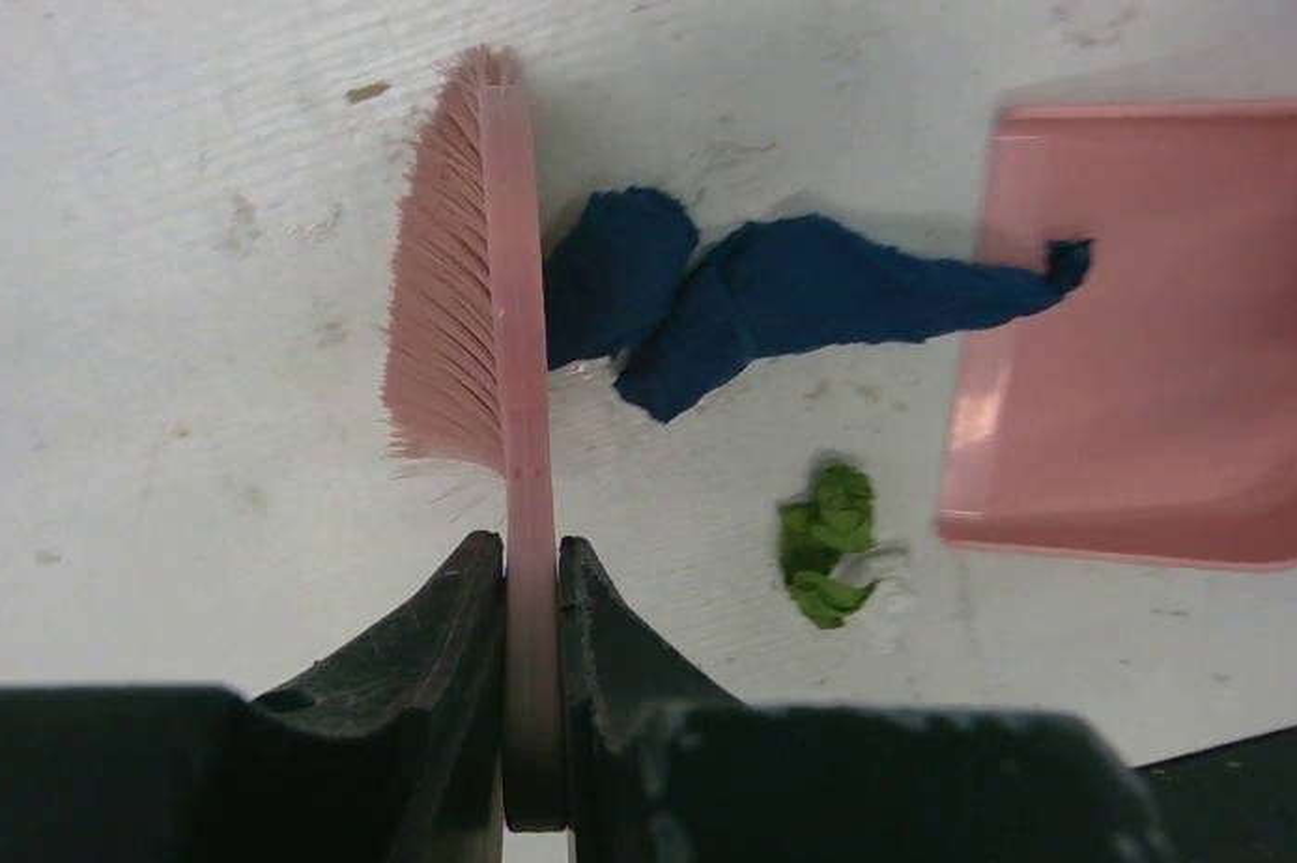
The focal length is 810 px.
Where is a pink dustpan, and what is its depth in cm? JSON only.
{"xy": [1176, 355], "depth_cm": 25.9}
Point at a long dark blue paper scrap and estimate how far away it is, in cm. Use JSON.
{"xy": [783, 299], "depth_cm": 25.0}
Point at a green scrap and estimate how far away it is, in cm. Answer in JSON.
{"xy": [828, 542], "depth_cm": 27.3}
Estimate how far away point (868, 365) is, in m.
0.266
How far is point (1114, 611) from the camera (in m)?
0.312
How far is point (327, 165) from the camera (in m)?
0.234
